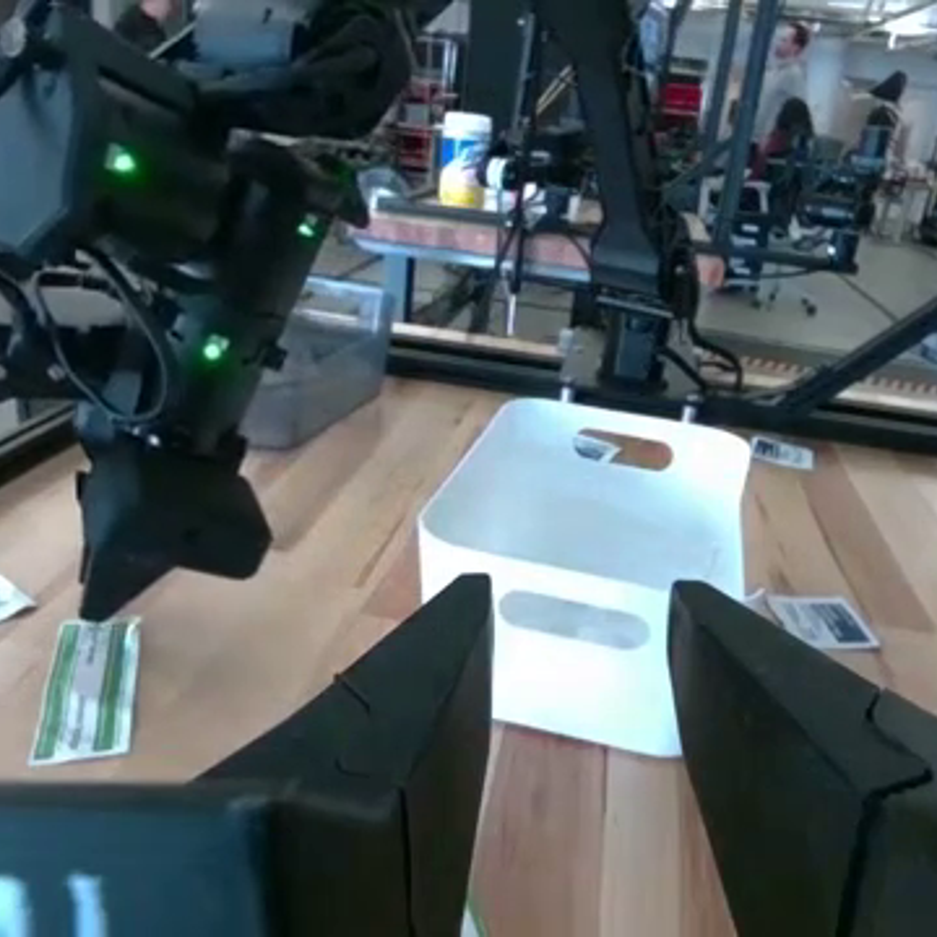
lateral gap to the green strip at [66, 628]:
217 mm to the left
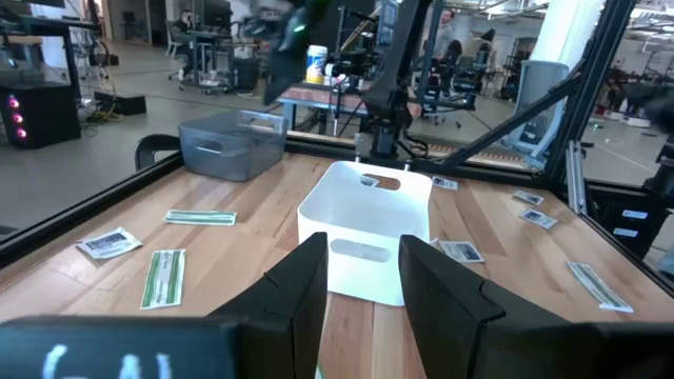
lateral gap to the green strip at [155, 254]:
218 mm to the left
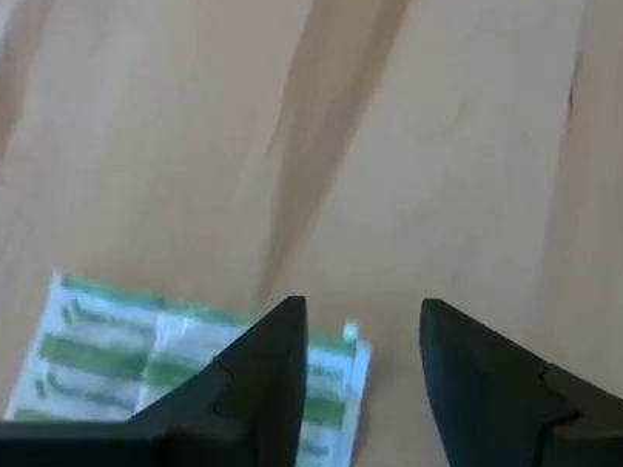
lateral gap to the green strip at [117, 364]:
67 mm to the left
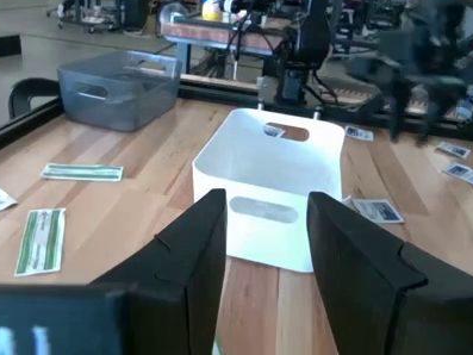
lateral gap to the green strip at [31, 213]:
218 mm to the left
